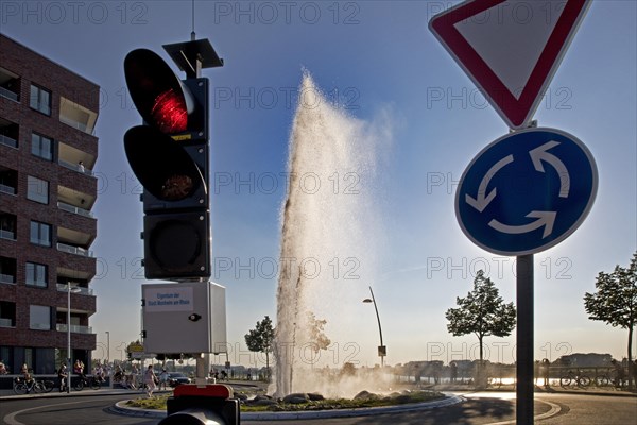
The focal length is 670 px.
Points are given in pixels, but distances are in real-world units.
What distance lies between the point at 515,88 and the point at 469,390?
3227 centimetres

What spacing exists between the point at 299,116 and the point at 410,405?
557 inches

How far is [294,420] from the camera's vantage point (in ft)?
53.2

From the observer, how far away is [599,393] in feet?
91.3

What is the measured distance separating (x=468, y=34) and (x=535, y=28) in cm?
33

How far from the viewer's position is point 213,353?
3.88 m

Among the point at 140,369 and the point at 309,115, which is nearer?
the point at 309,115

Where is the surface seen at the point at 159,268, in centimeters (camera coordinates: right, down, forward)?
(-95, 33, 401)

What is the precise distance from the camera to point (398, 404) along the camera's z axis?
1906 centimetres

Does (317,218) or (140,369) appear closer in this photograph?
(317,218)

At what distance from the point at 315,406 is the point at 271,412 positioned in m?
1.71

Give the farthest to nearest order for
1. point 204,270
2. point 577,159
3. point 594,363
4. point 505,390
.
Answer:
point 594,363 → point 505,390 → point 204,270 → point 577,159

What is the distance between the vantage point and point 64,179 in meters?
52.9

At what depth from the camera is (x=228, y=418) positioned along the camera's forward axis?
3686mm

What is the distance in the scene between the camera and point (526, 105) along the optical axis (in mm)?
2840

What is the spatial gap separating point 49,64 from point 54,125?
4822 mm

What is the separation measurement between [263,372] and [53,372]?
91.4ft

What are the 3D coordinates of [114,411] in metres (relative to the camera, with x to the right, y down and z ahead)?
(-6.10, 5.94, 19.92)

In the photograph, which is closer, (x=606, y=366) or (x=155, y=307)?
(x=155, y=307)

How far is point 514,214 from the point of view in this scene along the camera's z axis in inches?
105

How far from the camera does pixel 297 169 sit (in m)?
28.1

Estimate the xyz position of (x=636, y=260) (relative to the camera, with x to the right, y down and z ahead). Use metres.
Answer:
(16.72, 2.54, 35.09)

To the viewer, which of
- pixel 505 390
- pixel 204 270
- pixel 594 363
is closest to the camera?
pixel 204 270
